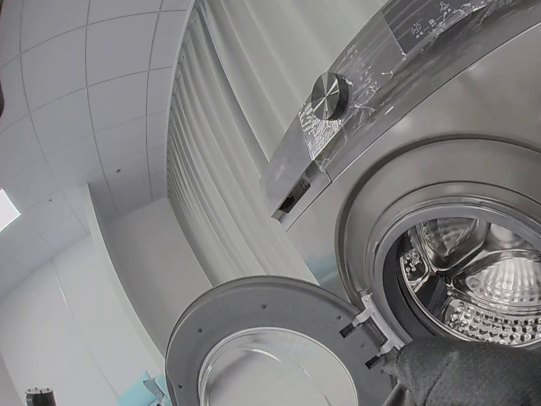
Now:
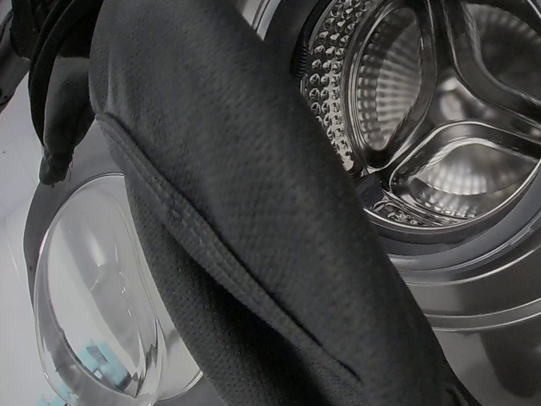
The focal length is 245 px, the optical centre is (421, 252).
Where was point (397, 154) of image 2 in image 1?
[456, 263]
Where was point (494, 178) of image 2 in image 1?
[534, 283]
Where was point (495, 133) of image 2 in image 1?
[535, 254]
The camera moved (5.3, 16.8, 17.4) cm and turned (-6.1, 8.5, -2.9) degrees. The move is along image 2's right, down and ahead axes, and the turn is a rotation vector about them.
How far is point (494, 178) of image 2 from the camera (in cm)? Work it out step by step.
Match in image 1: (534, 283)
Lens distortion: too large to triangulate
Estimated depth ≈ 44.9 cm
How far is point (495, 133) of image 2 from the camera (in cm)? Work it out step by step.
Match in image 1: (535, 254)
Lens distortion: too large to triangulate
Estimated depth ≈ 40.1 cm
